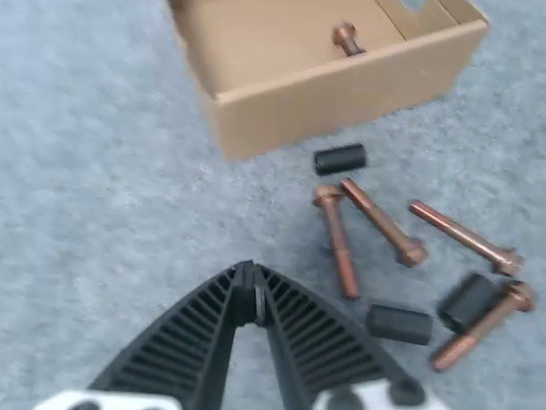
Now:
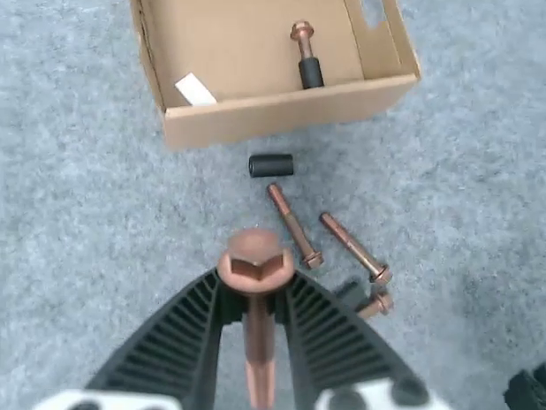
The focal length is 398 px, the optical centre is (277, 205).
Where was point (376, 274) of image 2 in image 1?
[501, 261]
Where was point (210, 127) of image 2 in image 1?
[264, 119]
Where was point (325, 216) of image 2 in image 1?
[416, 204]
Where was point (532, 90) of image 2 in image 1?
out of view
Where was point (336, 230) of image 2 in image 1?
[433, 218]
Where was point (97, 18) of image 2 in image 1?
[143, 64]
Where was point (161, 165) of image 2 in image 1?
[218, 181]
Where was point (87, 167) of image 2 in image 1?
[140, 194]
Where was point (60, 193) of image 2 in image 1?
[114, 223]
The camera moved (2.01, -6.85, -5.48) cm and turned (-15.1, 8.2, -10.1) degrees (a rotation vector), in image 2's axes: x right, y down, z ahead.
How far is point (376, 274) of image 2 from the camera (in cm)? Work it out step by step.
In image 1: (501, 261)
Lens distortion: small
Without the rotation = (501, 261) rotated by (15.1, -8.2, 10.1) degrees = (426, 186)
Disparity in y = 186 - 274 = -88 px
Pixels from centre = 186 - 205 = -19 px
Depth = (focal length * move down - pixels from centre * move ahead) / disparity = (398 * (-6.85) - (-19) * (-5.48)) / (-88) = (-2726.3 - 104.12) / (-88) = -2830.42 / (-88) = 32.2 cm
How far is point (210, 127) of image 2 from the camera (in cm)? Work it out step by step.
In image 1: (264, 119)
Lens distortion: small
Without the rotation = (264, 119) rotated by (15.1, -8.2, 10.1) degrees = (229, -8)
Disparity in y = -8 - 127 = -135 px
Pixels from centre = -8 - 205 = -213 px
Depth = (focal length * move down - pixels from centre * move ahead) / disparity = (398 * (-6.85) - (-213) * (-5.48)) / (-135) = (-2726.3 - 1167.24) / (-135) = -3893.54 / (-135) = 28.8 cm
